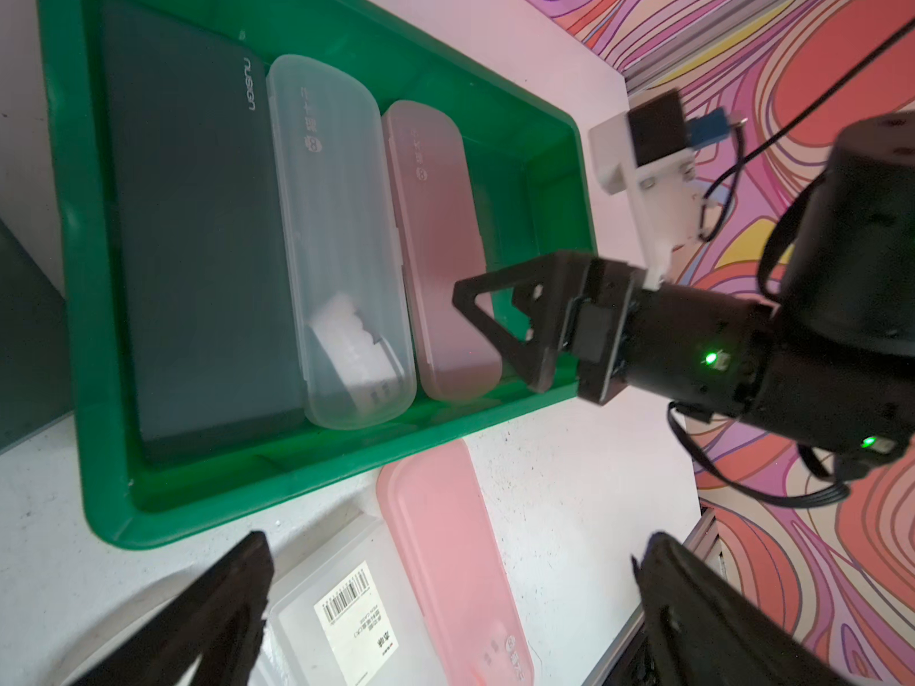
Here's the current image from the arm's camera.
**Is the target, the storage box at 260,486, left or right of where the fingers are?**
Left.

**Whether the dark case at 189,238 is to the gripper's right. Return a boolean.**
False

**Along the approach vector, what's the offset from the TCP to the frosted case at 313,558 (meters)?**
0.080 meters.

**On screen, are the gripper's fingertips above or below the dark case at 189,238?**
Below.

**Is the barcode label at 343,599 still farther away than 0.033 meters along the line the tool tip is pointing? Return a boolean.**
True

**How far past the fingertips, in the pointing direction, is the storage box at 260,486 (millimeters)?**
51 millimeters.

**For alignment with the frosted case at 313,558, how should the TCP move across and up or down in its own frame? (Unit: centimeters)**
8.0 centimeters to the left / 11.6 centimeters down.

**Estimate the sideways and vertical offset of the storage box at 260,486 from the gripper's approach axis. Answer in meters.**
0.078 meters to the left / 0.033 meters down.

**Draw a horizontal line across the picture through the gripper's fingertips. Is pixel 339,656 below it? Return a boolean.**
True.

